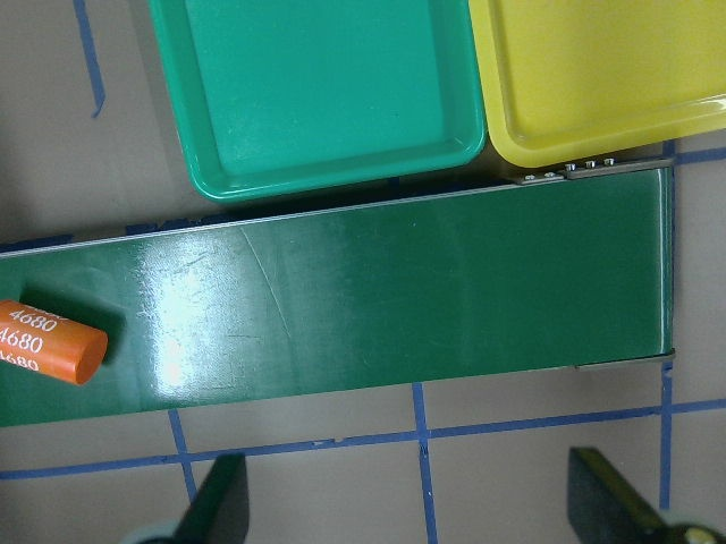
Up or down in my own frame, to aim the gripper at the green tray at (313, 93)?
up
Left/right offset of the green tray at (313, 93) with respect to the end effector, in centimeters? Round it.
6 centimeters left
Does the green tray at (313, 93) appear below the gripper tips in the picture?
no
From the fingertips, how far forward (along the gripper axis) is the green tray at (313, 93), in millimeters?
about 308 millimeters
